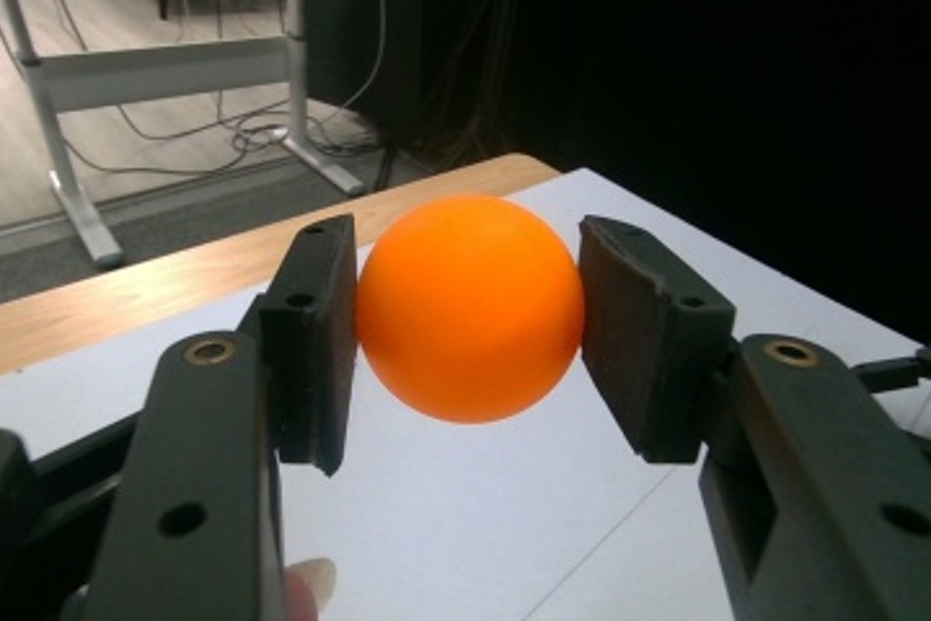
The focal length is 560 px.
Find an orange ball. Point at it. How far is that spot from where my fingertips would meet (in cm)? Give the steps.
Where the fingertips would meet: at (456, 286), depth: about 10.8 cm
Orange ball: at (466, 291), depth: about 9.4 cm
Ahead = object depth - fingertip depth = 9.4 - 10.8 = -1.4 cm
Right of the fingertips: about 0.1 cm
Down from the fingertips: about 0.1 cm
Straight-line distance = sqrt(ahead^2 + right^2 + down^2) = sqrt((-1.4)^2 + 0.1^2 + 0.1^2) = 1.4 cm
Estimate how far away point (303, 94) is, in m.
1.987
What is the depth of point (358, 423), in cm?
35.2
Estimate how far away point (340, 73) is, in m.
1.978
